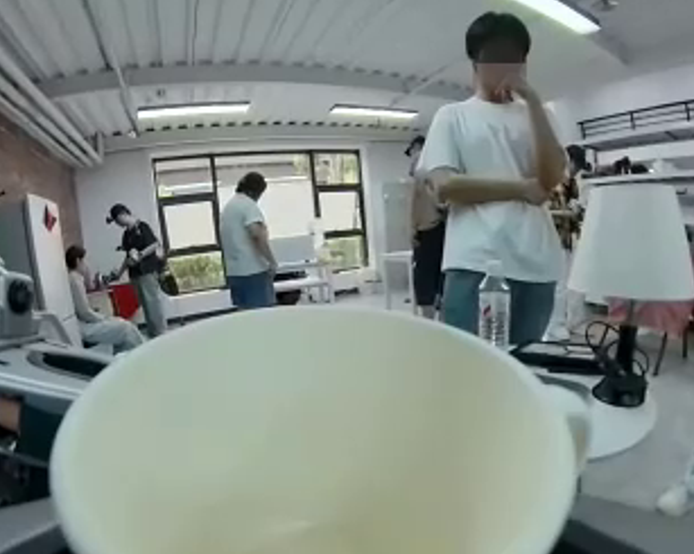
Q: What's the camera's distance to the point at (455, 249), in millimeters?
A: 1034 millimeters
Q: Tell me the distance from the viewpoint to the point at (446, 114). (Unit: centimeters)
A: 107.4 centimeters
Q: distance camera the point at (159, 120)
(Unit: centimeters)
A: 407.0 centimeters
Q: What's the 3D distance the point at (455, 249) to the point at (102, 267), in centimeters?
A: 490.5 centimeters
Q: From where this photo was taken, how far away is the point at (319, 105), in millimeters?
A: 4467 millimeters
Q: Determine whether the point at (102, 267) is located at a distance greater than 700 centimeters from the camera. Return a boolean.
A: false
